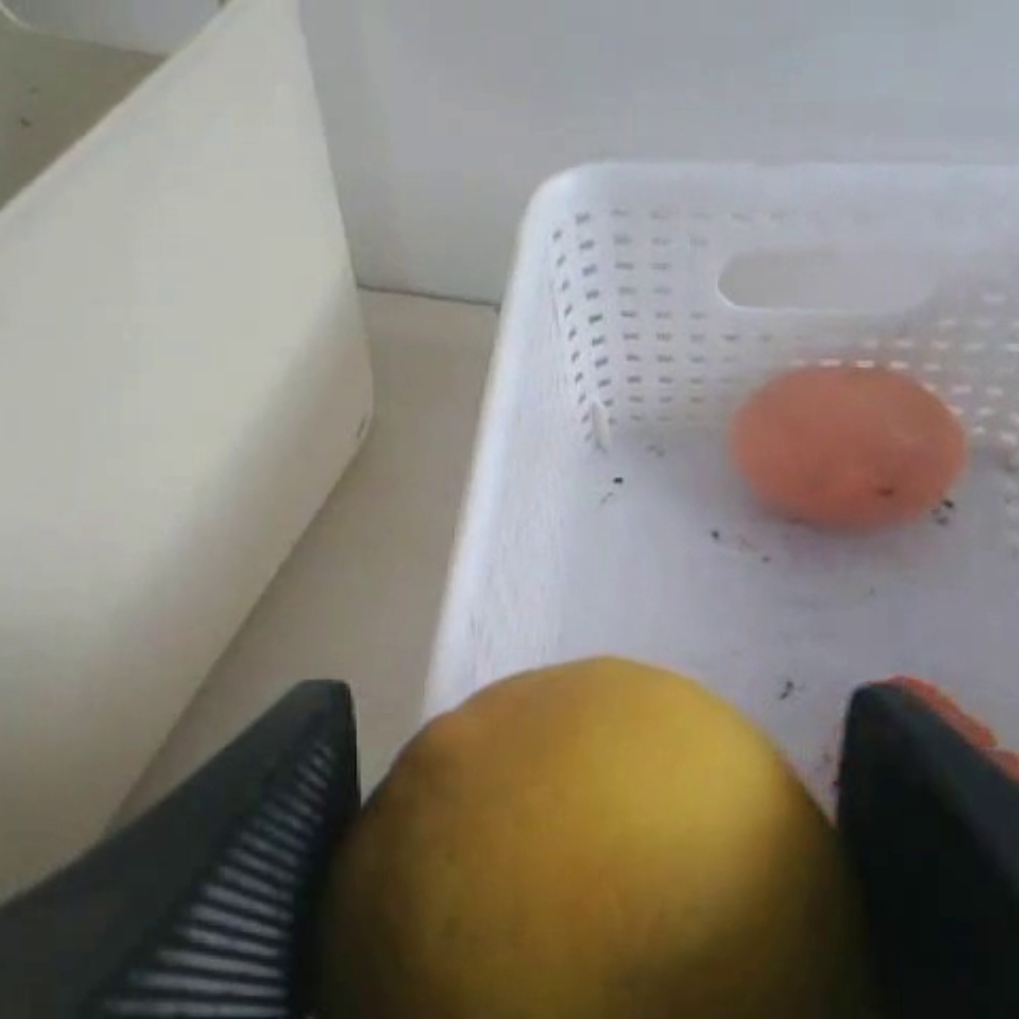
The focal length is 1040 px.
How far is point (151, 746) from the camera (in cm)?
24.3
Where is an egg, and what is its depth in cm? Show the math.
Position in the image: (850, 440)
Endpoints: (729, 447), (966, 447)
Size in pixels = 966 - 729 = 237 px
Actual size ~ 6.1 cm
Distance from the camera = focal length * actual size / size in pixels = 1040 * 6.1 / 237 = 26.8 cm
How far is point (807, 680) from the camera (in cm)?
25.6
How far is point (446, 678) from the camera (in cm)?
16.7
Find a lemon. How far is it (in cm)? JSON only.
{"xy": [589, 871], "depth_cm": 8.3}
